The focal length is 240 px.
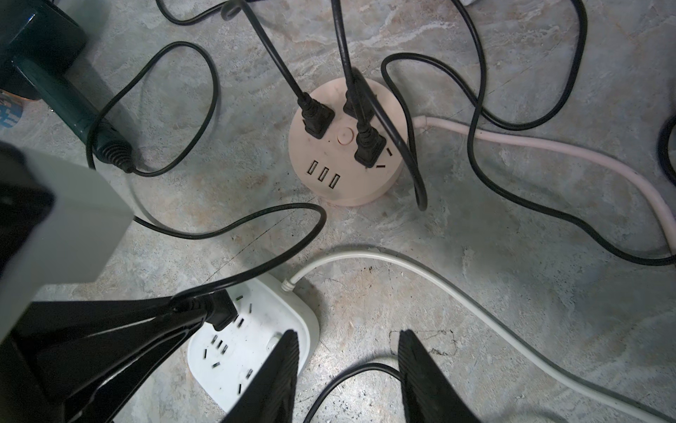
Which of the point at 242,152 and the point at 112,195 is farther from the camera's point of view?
the point at 242,152

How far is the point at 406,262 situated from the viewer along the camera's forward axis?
0.209 metres

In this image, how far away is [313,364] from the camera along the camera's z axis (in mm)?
218

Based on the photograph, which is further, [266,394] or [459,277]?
[459,277]

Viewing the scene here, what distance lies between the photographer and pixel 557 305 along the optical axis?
19.0 centimetres

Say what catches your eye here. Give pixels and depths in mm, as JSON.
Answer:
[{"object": "counter", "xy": [549, 286], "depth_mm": 193}]

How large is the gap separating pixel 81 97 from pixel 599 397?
566 millimetres

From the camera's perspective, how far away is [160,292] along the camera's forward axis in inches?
10.11

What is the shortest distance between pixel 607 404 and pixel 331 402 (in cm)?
21.1

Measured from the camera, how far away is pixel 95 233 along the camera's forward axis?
0.072 metres

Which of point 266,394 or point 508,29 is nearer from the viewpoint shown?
point 266,394

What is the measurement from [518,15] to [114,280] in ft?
1.627

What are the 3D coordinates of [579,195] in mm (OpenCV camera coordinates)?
(196, -11, 197)

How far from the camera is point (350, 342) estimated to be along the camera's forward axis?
0.214 m

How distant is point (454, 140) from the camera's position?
22.2 cm

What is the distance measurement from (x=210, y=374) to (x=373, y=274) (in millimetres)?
161

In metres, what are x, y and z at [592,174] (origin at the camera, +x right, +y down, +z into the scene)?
(0.207, -0.027, 0.197)

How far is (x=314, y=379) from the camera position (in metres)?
0.216
